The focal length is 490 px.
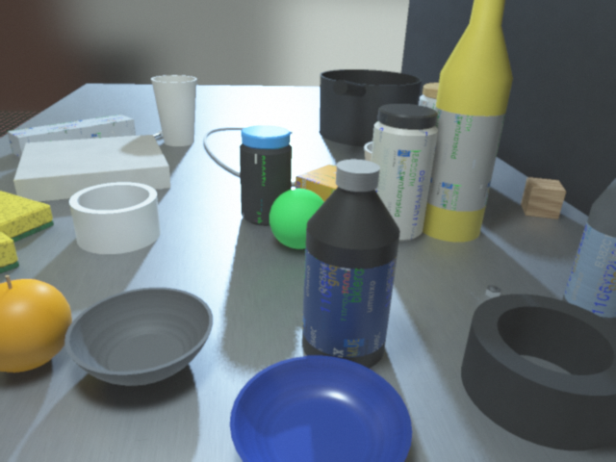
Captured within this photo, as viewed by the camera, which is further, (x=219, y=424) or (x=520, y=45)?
(x=520, y=45)

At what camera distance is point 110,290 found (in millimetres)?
464

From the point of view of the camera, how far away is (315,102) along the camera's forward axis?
1285 mm

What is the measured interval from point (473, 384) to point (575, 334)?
94 mm

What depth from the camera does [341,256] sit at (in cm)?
33.2

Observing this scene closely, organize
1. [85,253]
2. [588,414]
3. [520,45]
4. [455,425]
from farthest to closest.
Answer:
[520,45] → [85,253] → [455,425] → [588,414]

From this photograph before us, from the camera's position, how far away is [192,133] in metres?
0.896

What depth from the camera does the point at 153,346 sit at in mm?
387

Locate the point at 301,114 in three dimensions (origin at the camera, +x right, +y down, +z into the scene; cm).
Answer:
(-1.5, -27.7, 115.8)

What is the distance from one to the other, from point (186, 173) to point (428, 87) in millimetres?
402

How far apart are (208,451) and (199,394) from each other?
5.1 centimetres

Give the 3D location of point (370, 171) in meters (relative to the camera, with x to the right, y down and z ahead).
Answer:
(0.042, -0.040, 0.328)

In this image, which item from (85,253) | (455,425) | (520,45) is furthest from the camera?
(520,45)

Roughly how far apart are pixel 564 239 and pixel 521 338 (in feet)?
0.862

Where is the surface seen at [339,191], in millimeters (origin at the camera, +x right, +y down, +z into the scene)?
(22, -28, 340)

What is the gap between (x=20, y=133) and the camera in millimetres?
795

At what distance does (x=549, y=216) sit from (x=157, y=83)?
0.650m

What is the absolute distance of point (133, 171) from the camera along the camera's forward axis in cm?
67.2

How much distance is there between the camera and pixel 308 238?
35.0 cm

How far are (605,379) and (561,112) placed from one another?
0.572 m

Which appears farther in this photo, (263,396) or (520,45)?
(520,45)

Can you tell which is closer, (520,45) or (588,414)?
(588,414)

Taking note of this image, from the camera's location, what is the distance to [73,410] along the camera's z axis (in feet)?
1.089
